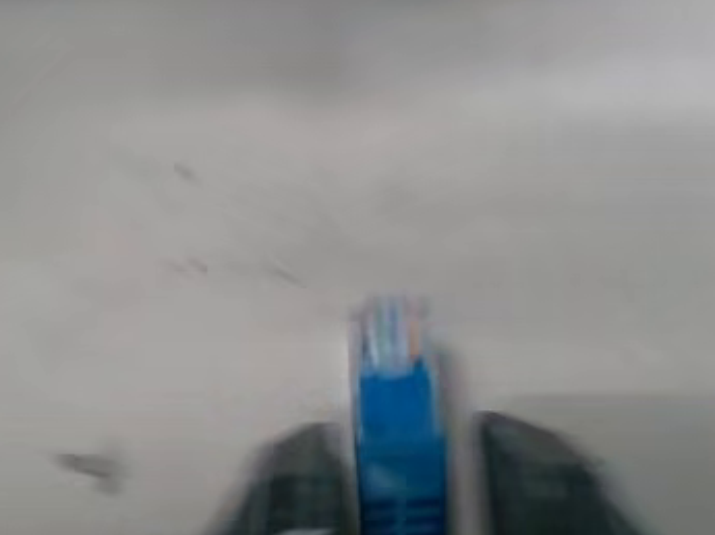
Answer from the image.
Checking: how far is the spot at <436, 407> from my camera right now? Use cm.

Approximately 9.5 centimeters.

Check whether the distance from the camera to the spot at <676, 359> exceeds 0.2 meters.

no

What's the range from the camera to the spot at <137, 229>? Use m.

Approximately 0.121 meters.

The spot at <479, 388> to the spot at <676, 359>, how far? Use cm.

Somewhere around 2.8 centimeters.

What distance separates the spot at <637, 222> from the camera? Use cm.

It's about 12.7 centimeters away.

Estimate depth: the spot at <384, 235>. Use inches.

Estimated at 4.8 inches.

